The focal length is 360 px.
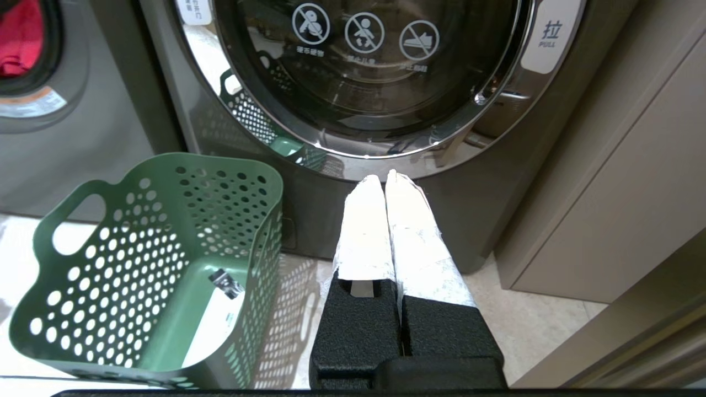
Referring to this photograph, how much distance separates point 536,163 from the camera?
0.632 metres

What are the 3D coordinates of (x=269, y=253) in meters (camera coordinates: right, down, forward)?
(-0.155, 0.098, 0.644)

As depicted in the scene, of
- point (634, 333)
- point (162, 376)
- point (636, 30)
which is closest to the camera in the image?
point (634, 333)

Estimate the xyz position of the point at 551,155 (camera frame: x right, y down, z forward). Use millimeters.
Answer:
(375, -83, 684)

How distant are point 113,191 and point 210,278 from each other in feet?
1.053

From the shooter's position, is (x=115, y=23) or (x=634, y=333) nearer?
(x=634, y=333)

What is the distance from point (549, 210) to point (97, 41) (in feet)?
2.809

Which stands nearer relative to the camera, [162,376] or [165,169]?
[162,376]

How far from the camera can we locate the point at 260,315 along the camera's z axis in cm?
65.1

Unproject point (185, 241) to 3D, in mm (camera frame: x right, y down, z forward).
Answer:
(-379, 95, 793)

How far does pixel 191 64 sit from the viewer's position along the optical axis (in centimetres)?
55.8

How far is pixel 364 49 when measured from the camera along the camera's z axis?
1.654 ft

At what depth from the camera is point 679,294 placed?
239mm

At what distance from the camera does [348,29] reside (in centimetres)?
48.8

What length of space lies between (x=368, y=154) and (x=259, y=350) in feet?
1.419

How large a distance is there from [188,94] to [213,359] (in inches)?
17.04

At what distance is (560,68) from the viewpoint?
49.2 centimetres

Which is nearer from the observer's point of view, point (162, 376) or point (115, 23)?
point (162, 376)

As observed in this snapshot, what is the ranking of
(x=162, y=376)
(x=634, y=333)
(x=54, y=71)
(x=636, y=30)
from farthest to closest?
(x=54, y=71), (x=636, y=30), (x=162, y=376), (x=634, y=333)

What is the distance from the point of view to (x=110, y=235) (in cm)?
59.2

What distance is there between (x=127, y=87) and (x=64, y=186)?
36.1 cm

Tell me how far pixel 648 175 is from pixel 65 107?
1050mm

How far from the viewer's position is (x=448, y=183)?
67.5 centimetres
